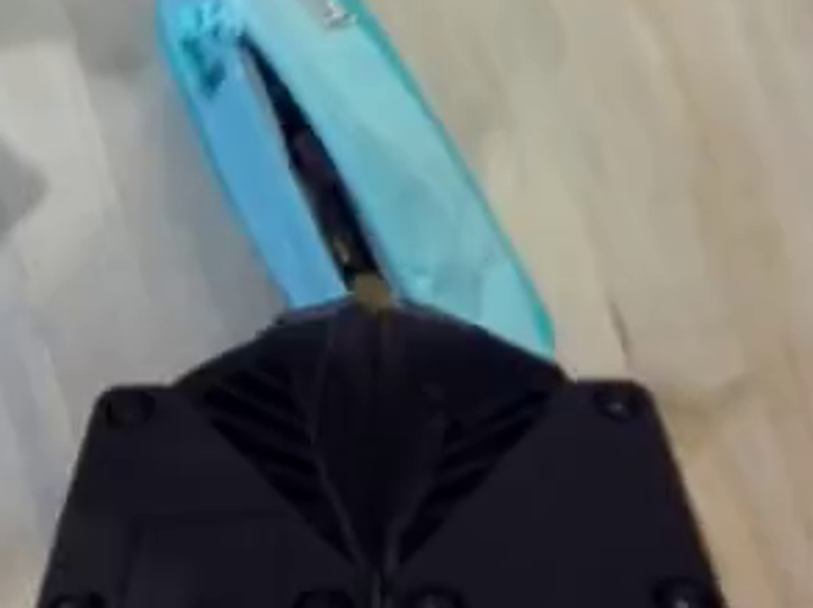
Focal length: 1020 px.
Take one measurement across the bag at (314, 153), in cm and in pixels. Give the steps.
True size ≈ 8.3 cm
Endpoints: (230, 201), (420, 93)
Size in the image = √((420 - 230)² + (201 - 93)²) = 219 px
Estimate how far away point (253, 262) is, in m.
0.419
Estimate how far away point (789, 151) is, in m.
0.428
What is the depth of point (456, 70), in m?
0.428
